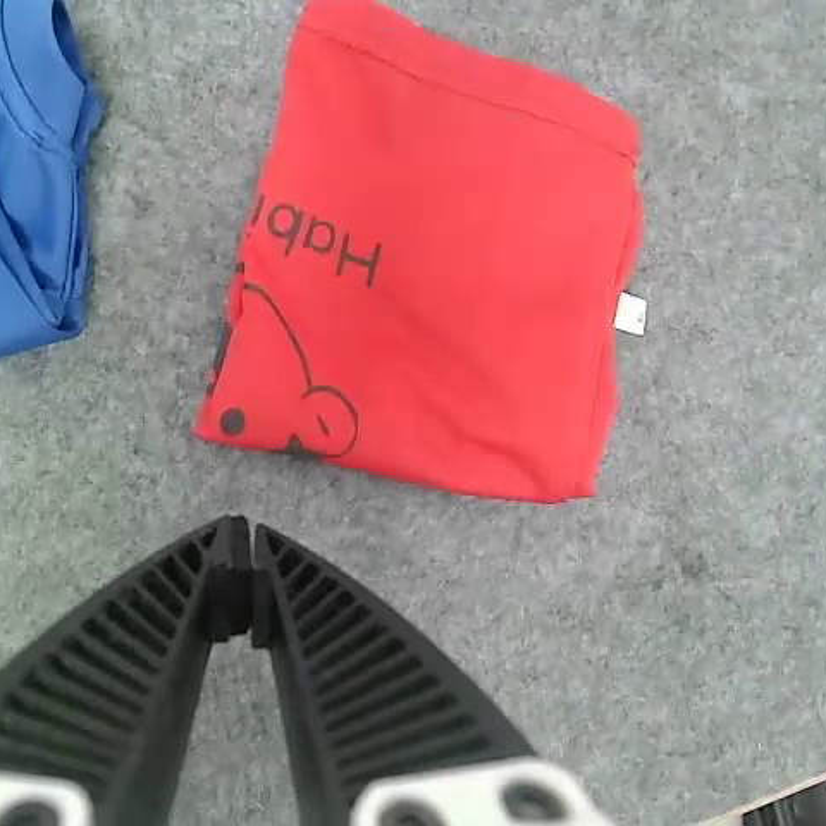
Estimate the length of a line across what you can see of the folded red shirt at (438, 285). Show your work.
True span: about 16.1 cm
Edge pixels: (391, 476), (496, 57)
Apparent span = sqrt((496 - 391)^2 + (476 - 57)^2) = 432 px
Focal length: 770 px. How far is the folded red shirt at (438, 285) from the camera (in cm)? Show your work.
Depth = focal length * true span / apparent span = 770 * 16.1 / 432 = 28.7 cm
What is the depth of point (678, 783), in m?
0.32
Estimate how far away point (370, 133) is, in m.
0.28
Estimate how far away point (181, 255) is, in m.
0.29
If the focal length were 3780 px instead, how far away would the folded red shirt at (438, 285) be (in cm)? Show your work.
Depth = focal length * true span / apparent span = 3780 * 16.1 / 432 = 140.9 cm
